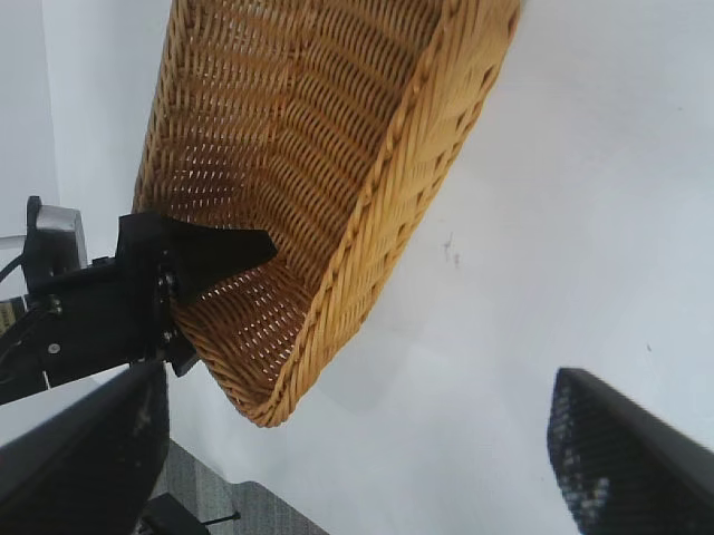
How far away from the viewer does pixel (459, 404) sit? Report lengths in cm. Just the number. 32.3
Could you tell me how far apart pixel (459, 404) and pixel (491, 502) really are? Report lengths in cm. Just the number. 5.5
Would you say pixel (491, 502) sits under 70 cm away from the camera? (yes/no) yes
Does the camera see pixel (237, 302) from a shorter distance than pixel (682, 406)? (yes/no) no
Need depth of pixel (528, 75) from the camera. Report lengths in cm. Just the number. 27.3
